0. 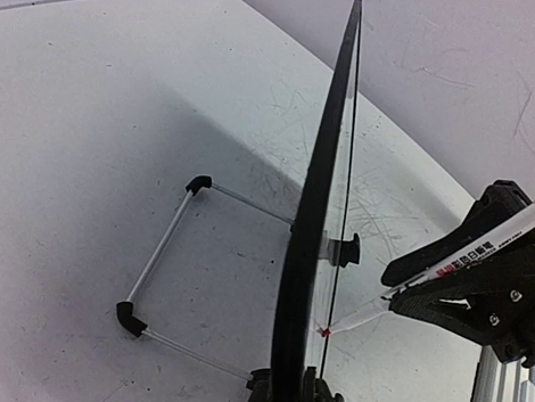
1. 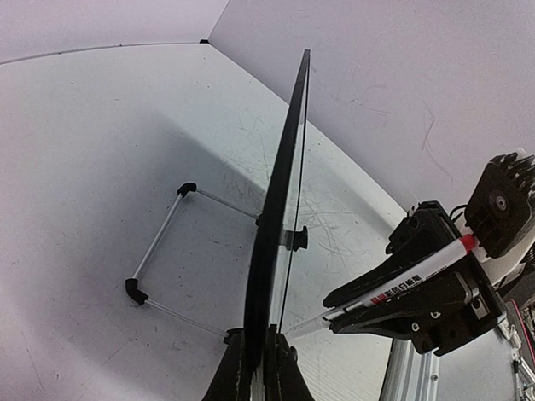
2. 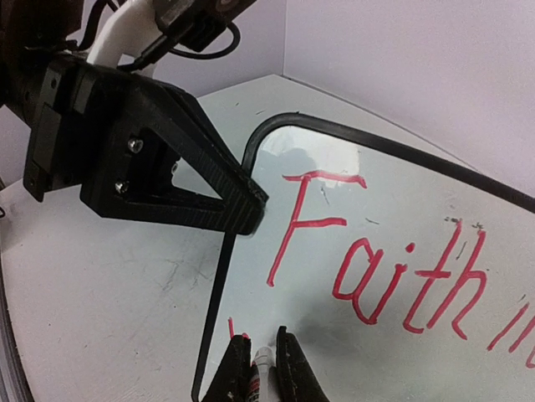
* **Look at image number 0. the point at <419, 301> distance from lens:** 15.9 cm
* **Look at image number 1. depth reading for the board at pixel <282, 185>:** 8.5 cm
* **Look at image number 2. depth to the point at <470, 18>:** 33.3 cm
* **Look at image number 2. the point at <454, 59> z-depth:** 39.8 cm
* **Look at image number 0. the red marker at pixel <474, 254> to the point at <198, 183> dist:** 25.2 cm
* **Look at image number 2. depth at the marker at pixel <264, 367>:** 8.3 cm
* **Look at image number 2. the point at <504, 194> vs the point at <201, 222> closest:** The point at <504, 194>
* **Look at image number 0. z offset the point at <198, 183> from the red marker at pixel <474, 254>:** 19.2 cm
